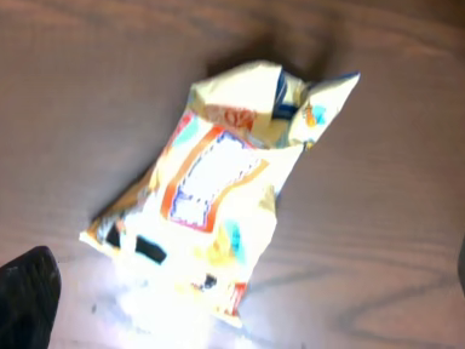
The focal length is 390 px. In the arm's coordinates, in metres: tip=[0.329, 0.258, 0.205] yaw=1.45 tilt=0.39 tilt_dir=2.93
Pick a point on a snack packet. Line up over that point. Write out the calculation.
Snack packet: pixel (188, 224)
Going straight down, the gripper lands at: (241, 179)
Error right in the image ≈ -0.034 m
Error up in the image ≈ -0.030 m
Image right, in the arm's axes = (cos(yaw), sin(yaw)) = (cos(1.45), sin(1.45)) = (0.121, 0.993)
Image up, in the arm's axes = (-sin(yaw), cos(yaw)) = (-0.993, 0.121)
Move = error right · image right + error up · image up = -0.034 · (0.121, 0.993) + (-0.030) · (-0.993, 0.121) = (0.026, -0.037) m
Goal = tip + move = (0.329, 0.258) + (0.026, -0.037) = (0.355, 0.221) m
Distance to move = √(0.026² + (-0.037)²) = 0.045 m
Lined up already (within 0.02 m)? 0.045 ≥ 0.02, so no
